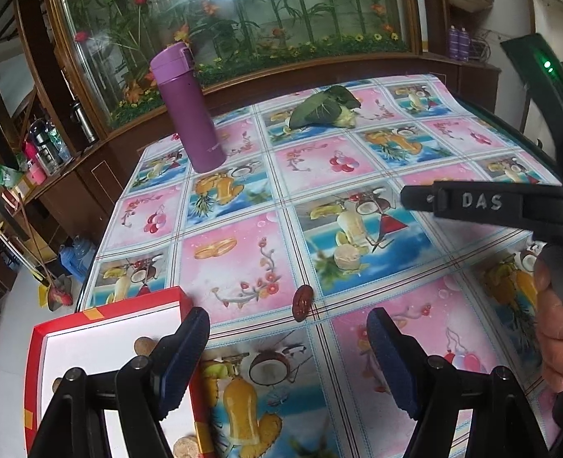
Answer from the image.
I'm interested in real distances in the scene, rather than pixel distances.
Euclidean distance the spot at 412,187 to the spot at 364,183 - 0.149 m
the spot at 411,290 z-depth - 0.199 m
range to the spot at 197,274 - 0.267 m
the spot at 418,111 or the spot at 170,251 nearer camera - the spot at 170,251
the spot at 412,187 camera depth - 0.162 m
